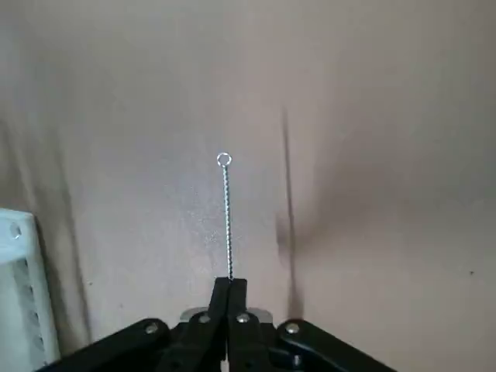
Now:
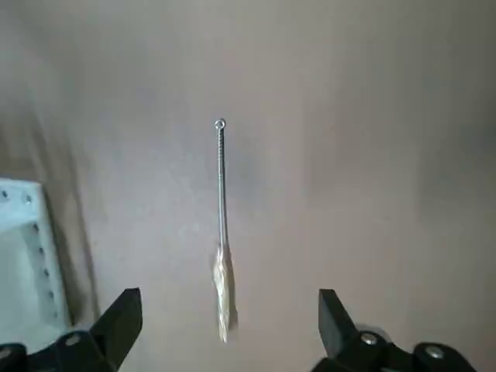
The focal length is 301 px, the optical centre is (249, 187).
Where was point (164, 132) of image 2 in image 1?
[170, 156]
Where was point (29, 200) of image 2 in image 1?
[19, 233]
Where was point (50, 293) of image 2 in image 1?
[41, 339]
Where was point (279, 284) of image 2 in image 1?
hidden
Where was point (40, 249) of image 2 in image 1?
[30, 288]
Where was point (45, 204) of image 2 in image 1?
[36, 237]
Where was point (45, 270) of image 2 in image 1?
[35, 312]
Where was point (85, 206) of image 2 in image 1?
[80, 242]
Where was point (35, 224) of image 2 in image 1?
[25, 260]
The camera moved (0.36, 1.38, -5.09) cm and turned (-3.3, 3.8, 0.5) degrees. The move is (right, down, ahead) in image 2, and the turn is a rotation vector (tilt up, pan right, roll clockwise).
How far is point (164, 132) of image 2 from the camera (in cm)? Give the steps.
Same point in image 1: (170, 156)
Lens distortion: small
Without the rotation = (170, 156) rotated by (3.3, -3.8, -0.5) degrees = (147, 138)
Disparity in x = 147 − 164 = -17 px
Pixels from centre = 147 − 249 = -102 px
Depth = (focal length × move right − pixels from centre × move ahead) / disparity = (301 × 0.36 − (-102) × (-5.09)) / (-17) = (108.36 − 519.18) / (-17) = -410.82 / (-17) = 24.2 cm
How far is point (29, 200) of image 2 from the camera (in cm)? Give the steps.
Same point in image 1: (19, 233)
Lens distortion: small
Without the rotation = (19, 233) rotated by (3.3, -3.8, -0.5) degrees = (-12, 220)
Disparity in x = -12 − 29 = -41 px
Pixels from centre = -12 − 249 = -261 px
Depth = (focal length × move right − pixels from centre × move ahead) / disparity = (301 × 0.36 − (-261) × (-5.09)) / (-41) = (108.36 − 1328.49) / (-41) = -1220.13 / (-41) = 29.8 cm
